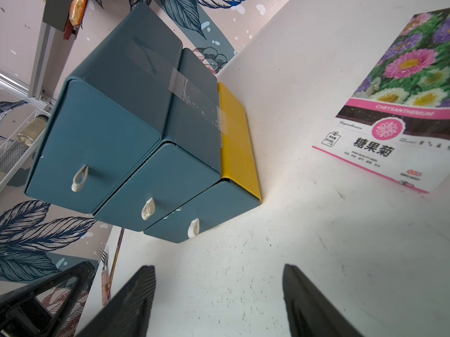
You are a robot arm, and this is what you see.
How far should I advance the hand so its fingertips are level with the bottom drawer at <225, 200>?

About 5.3 inches along the axis.

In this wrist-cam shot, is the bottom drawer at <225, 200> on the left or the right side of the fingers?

Right, judging by the image.

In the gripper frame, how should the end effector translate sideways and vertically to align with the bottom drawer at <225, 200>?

Move the gripper 0.5 inches right and 2.1 inches down.

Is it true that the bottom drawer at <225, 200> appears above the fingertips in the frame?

Yes.

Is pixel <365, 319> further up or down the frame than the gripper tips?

In the frame, pixel <365, 319> appears further down.

